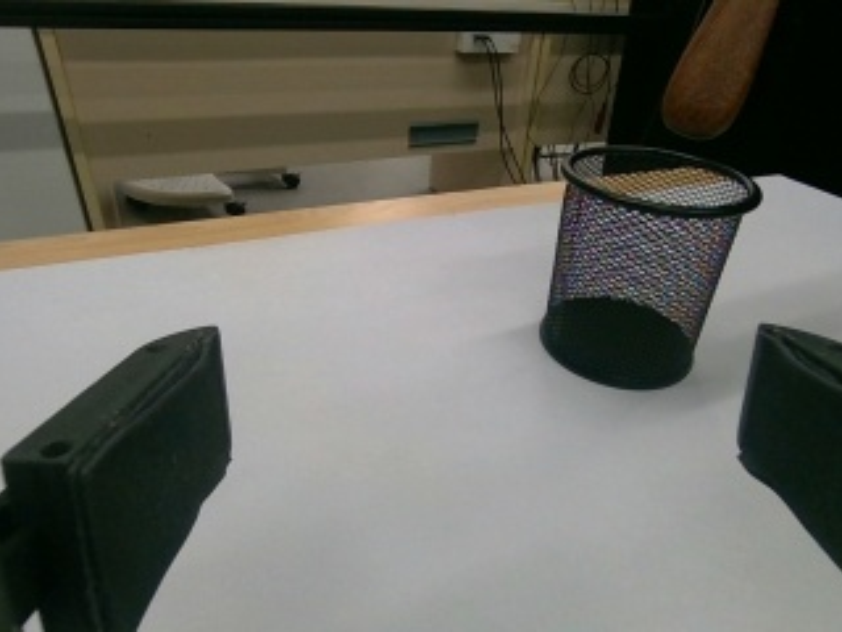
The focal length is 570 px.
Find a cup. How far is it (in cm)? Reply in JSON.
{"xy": [645, 269], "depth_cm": 25.4}
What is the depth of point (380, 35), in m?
1.351
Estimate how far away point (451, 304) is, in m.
0.348
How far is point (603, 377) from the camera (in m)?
0.288
